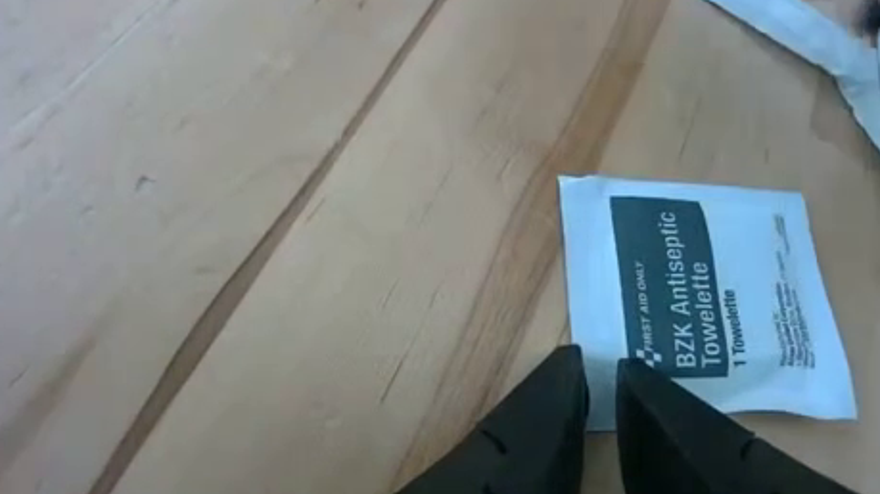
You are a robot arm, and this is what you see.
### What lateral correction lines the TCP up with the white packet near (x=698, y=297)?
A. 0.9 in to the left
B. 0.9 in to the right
B

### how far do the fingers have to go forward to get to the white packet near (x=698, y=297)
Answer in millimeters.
17 mm

